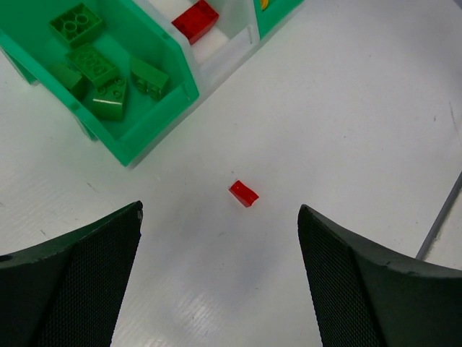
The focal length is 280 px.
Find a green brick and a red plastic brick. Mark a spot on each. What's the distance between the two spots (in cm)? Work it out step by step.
Green brick: at (85, 58), depth ≈ 31.5 cm
Red plastic brick: at (242, 193), depth ≈ 34.1 cm
Offset across the image ≈ 23.5 cm
Depth offset = 34.1 - 31.5 = 2.6 cm
Total distance = sqrt(offset across the image^2 + depth offset^2) = sqrt(23.5^2 + 2.6^2) = 23.6 cm
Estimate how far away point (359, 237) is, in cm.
9.8
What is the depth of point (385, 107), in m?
0.451
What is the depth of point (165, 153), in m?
0.337
